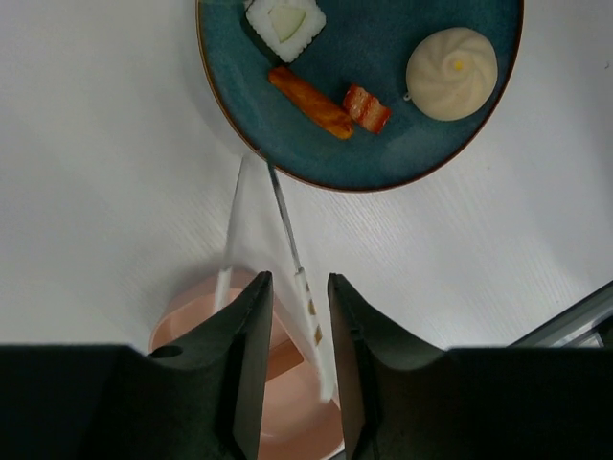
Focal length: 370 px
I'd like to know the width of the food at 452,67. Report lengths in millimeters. 58 millimeters
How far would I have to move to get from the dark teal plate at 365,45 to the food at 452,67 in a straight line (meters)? 0.064 meters
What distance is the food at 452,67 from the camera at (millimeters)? 234 millimeters
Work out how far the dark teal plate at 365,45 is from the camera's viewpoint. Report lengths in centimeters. 26.2 centimeters
